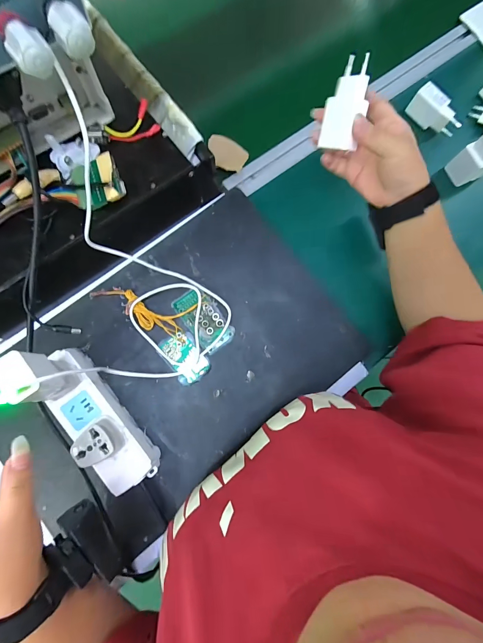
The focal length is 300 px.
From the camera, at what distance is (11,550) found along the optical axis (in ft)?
0.703

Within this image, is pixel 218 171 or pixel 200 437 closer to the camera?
pixel 200 437

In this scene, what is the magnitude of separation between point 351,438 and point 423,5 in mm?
1545

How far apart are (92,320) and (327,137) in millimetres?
350

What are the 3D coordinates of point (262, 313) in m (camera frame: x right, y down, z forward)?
(0.027, -0.010, 0.394)

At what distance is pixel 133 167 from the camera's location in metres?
0.319

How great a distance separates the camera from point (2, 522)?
21.2 centimetres

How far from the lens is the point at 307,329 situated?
39.6 centimetres

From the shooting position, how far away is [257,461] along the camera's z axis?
0.862 ft

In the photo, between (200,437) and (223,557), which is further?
(200,437)

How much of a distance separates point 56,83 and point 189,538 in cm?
42.3

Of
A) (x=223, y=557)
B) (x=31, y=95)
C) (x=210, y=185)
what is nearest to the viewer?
(x=223, y=557)

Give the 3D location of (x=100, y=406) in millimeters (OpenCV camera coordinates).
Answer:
(-158, 95, 331)

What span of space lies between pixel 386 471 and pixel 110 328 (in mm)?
334

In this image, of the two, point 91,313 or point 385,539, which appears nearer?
point 385,539

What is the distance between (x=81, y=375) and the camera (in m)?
0.336

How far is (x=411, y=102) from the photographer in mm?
454

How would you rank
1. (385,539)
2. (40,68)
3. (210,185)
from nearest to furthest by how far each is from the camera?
(385,539)
(40,68)
(210,185)

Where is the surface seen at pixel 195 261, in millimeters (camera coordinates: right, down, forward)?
(-62, -81, 398)

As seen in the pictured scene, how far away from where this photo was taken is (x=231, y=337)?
0.383 metres

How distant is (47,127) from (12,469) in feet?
1.006

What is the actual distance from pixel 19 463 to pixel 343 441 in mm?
245

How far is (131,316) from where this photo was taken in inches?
14.49
